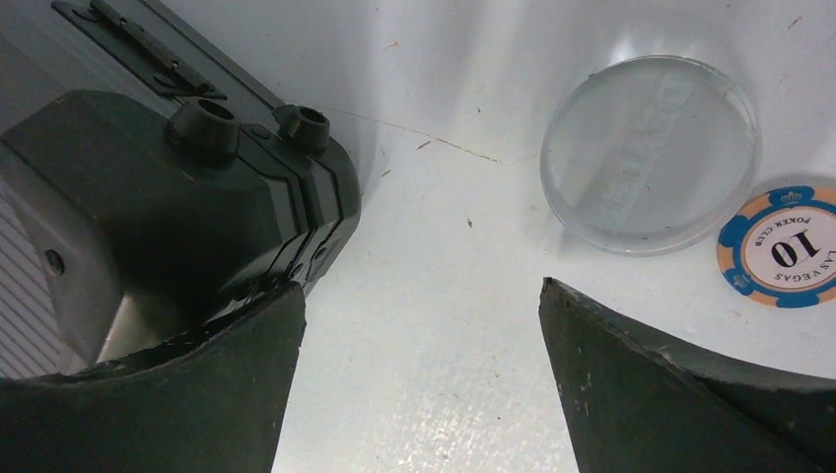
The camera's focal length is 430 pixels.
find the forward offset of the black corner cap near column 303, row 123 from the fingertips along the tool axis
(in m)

0.036

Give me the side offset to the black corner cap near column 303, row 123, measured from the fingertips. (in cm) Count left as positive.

3.8

